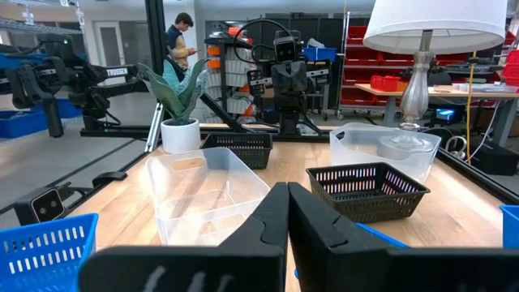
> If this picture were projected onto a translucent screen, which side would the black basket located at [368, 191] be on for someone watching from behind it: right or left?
left
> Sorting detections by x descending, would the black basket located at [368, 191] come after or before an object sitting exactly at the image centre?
before
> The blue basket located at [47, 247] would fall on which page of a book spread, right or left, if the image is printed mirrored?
right
